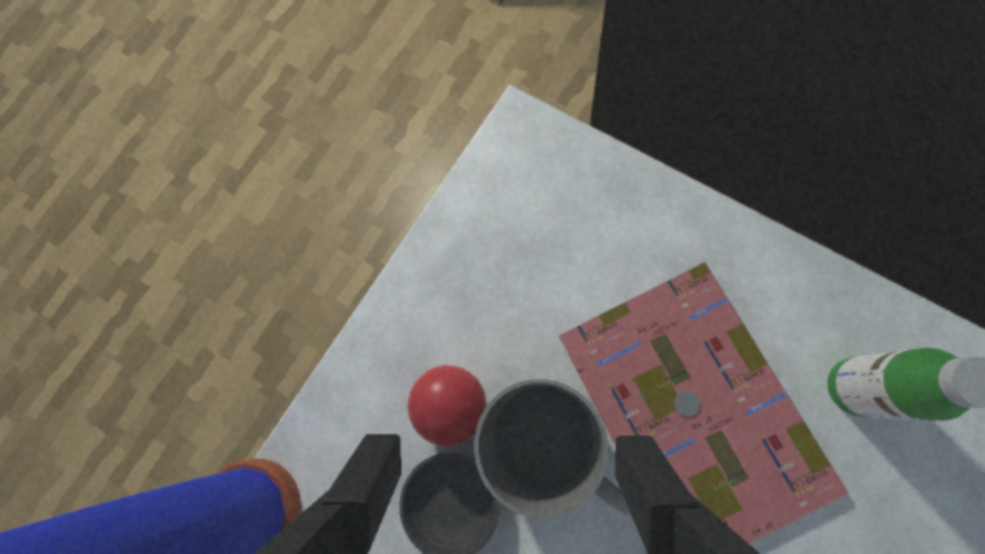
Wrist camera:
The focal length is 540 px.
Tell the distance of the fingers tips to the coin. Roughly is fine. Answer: Distance is 35 cm.
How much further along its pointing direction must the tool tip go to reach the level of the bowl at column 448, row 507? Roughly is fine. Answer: The bowl: 30 cm.
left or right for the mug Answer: My answer: right.
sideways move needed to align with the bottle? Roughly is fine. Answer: For the bottle: 26 cm right.
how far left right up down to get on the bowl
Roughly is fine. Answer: Just 5 cm left and 18 cm down.
